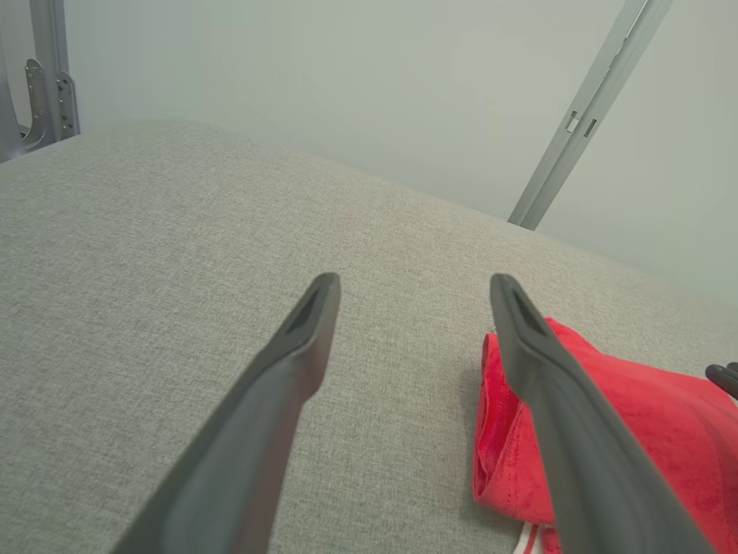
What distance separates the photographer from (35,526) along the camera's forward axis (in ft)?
0.475

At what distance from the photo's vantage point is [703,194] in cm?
61.7

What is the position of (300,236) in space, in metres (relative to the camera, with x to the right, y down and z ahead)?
(-0.055, -0.033, 0.310)

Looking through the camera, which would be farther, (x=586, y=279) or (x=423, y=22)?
(x=423, y=22)

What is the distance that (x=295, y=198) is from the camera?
35.7 centimetres

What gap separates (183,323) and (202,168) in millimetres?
189

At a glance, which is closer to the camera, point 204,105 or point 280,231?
point 280,231

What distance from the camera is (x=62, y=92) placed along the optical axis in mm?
730

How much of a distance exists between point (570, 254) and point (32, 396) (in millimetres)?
480

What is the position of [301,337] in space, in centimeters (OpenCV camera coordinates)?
(-1.5, 1.3, 8.6)

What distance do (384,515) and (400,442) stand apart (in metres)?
0.035

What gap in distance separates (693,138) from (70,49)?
1102 millimetres

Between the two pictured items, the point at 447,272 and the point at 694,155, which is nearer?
the point at 447,272

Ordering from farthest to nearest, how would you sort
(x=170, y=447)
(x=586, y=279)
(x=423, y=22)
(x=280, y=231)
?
1. (x=423, y=22)
2. (x=586, y=279)
3. (x=280, y=231)
4. (x=170, y=447)

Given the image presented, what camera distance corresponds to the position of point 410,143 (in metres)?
0.677

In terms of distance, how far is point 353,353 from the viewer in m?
0.235

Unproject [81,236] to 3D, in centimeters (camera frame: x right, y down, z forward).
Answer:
(-18.3, -2.6, 25.1)

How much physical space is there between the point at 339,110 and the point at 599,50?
1.409 feet

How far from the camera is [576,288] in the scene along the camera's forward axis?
14.64 inches

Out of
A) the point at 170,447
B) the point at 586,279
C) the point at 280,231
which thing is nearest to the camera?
the point at 170,447

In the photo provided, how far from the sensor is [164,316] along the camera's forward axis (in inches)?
8.68

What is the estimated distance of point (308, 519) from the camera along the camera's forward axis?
16.7 cm

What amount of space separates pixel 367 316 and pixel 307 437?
0.091m
